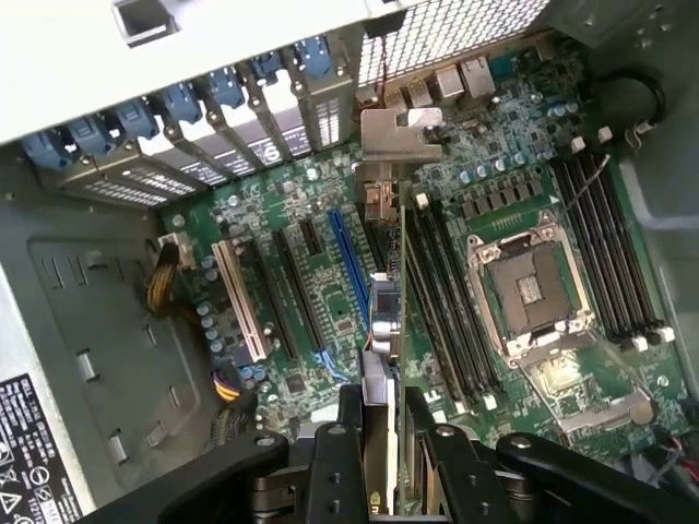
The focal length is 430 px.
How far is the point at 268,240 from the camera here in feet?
1.003

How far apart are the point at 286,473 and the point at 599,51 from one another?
12.78 inches

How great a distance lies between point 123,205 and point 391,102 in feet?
0.603

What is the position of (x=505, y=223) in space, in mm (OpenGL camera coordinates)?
(112, 31, -308)

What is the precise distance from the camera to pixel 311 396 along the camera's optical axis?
1.012 ft

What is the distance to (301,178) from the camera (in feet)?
1.000

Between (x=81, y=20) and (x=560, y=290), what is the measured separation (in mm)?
400

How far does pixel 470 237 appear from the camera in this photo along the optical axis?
0.306 meters

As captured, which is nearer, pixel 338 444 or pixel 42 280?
pixel 338 444

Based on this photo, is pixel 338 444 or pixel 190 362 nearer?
pixel 338 444

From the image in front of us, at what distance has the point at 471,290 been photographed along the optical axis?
12.12 inches

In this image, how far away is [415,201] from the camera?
293mm

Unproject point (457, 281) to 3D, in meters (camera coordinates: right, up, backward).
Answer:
(0.077, -0.010, -0.305)

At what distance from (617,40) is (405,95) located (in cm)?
13.4

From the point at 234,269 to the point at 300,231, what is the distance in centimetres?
5.3

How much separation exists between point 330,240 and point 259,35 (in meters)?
0.167

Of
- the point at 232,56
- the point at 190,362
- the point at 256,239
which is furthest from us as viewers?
the point at 256,239

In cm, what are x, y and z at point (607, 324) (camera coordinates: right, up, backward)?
(18.7, -4.2, -30.8)

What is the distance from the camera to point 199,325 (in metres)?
0.303

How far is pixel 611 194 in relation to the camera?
305mm

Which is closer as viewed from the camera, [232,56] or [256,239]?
[232,56]

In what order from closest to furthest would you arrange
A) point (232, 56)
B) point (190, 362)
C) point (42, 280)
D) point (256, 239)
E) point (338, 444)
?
1. point (338, 444)
2. point (232, 56)
3. point (42, 280)
4. point (190, 362)
5. point (256, 239)

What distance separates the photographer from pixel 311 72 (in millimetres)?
187
